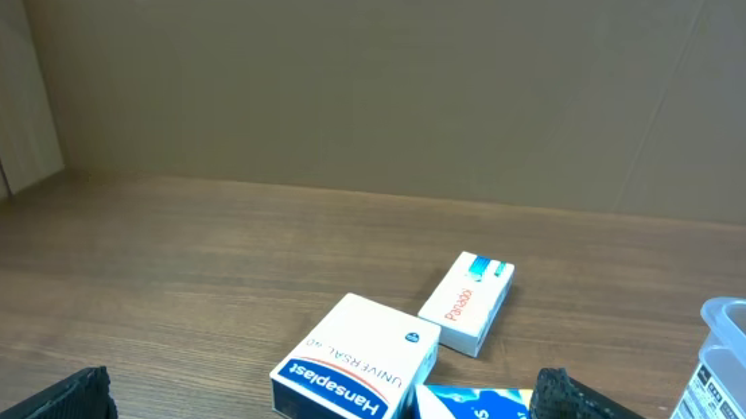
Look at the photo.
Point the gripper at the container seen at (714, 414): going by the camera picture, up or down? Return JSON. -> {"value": "down"}
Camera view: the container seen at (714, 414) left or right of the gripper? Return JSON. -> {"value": "right"}
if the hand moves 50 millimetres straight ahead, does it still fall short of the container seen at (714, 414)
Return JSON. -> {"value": true}
